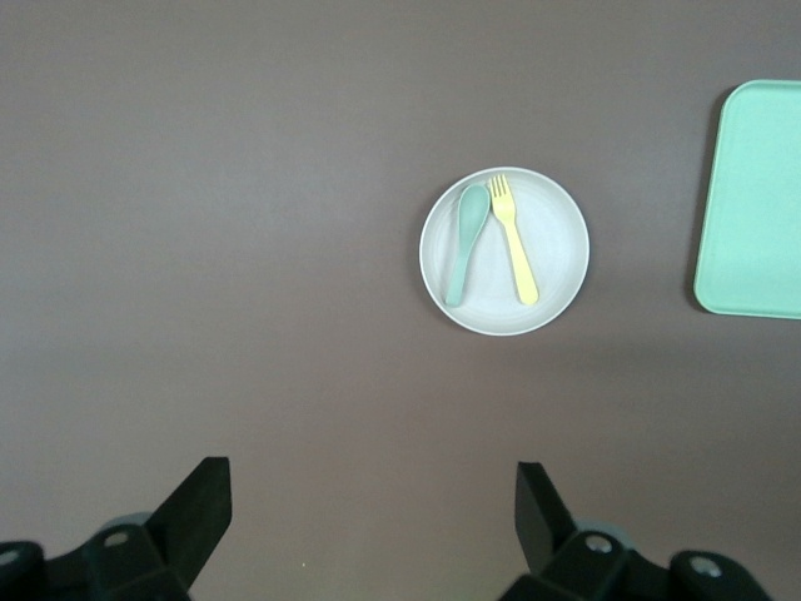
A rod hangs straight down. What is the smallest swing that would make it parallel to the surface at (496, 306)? 80 deg
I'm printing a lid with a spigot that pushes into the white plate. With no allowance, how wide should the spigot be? 19.1 centimeters
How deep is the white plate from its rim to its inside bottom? 1.7 centimeters
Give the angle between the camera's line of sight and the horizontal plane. 81 deg
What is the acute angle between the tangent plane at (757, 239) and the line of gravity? 85 deg
